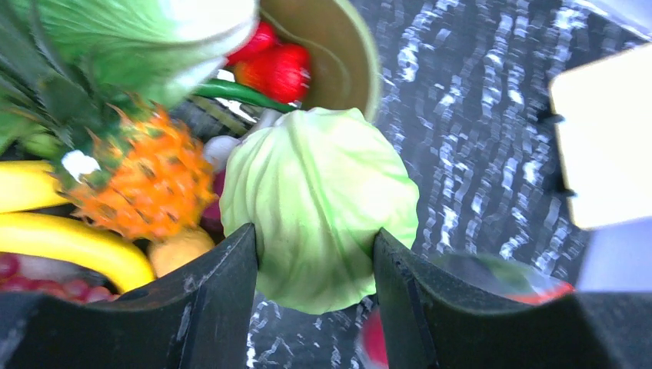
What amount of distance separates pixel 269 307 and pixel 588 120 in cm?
58.8

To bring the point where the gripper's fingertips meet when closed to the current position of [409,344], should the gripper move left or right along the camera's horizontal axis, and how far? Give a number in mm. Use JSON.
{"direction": "right", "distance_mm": 25}

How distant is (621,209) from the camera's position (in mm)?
590

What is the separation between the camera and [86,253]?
0.877 feet

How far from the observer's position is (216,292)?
0.285 ft

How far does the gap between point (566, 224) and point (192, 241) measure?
2.294 feet

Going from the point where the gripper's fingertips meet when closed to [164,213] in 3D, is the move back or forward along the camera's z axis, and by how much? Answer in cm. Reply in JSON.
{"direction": "forward", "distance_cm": 8.5}

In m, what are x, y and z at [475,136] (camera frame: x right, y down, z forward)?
(0.249, -0.082, 0.529)

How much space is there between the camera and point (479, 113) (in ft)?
1.72

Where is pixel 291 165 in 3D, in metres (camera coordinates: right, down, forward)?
(-0.011, -0.008, 0.126)

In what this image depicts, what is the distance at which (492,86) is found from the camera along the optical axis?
1.710 feet

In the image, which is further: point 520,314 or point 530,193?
point 530,193

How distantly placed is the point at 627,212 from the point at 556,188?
11.9cm

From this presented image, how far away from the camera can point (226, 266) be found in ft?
0.31

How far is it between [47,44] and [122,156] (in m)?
0.07

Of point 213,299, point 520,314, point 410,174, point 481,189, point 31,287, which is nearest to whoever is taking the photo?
point 520,314

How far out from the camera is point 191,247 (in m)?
0.31

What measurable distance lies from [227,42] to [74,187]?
169 mm

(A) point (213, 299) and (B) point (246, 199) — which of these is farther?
(B) point (246, 199)

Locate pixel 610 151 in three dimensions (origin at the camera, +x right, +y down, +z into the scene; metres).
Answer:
(0.491, -0.061, 0.555)

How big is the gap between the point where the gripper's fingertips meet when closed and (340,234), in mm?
28

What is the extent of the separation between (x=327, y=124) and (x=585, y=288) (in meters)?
0.85

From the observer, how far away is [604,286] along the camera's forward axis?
2.273ft

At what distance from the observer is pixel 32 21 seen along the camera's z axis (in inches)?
7.05

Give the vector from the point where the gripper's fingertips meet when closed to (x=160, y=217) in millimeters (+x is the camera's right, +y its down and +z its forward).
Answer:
(-111, 3, 86)

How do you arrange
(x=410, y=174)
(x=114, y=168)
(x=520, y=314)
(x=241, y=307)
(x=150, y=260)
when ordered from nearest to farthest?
(x=520, y=314), (x=241, y=307), (x=114, y=168), (x=150, y=260), (x=410, y=174)

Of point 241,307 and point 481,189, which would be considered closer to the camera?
point 241,307
